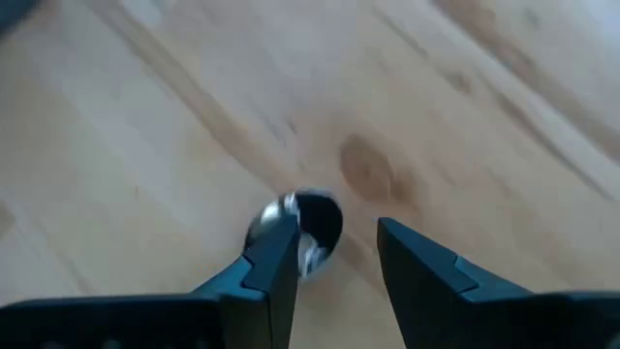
From the camera's point of view, is the spot at pixel (40, 144) more than 32 centimetres away? True or false? -> false
Is the spot at pixel (409, 291) more than 10 centimetres from where the picture was taken? True or false? -> false
How far from the camera would you say the spot at pixel (522, 95) is? (in centimetres) Round it. -> roughly 12 centimetres
